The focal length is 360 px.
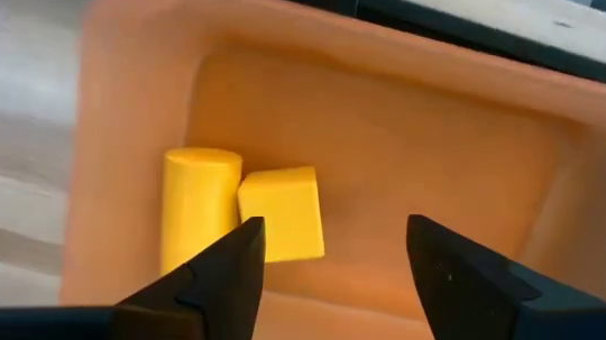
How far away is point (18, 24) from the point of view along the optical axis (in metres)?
0.157

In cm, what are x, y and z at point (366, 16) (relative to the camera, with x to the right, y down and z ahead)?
(2.6, -6.2, 14.7)

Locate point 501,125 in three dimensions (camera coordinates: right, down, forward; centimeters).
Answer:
(8.9, -2.0, 16.2)

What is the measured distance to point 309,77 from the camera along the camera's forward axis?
0.159 metres

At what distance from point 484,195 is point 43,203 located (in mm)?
210

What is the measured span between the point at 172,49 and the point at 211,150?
0.148ft

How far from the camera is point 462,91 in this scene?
15.6cm

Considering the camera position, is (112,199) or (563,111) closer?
(563,111)

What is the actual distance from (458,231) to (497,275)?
0.380ft

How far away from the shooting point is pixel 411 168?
0.553 feet

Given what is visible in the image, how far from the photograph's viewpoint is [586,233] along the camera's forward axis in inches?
6.40

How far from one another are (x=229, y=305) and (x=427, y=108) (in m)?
0.126

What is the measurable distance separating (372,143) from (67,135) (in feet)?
0.458

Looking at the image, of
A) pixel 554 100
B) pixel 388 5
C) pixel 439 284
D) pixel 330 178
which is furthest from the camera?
pixel 330 178

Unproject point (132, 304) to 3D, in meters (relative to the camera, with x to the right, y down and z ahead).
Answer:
(-0.027, 0.022, 0.059)

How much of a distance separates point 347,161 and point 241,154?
0.159 ft

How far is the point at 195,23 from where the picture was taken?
0.426 feet

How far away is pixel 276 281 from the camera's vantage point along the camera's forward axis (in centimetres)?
18.2

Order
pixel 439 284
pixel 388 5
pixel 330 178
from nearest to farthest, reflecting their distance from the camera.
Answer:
1. pixel 439 284
2. pixel 388 5
3. pixel 330 178

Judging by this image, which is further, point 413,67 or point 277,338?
point 277,338

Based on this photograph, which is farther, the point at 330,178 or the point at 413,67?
the point at 330,178

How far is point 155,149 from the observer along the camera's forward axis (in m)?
0.169

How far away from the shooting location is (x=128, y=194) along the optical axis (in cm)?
17.3
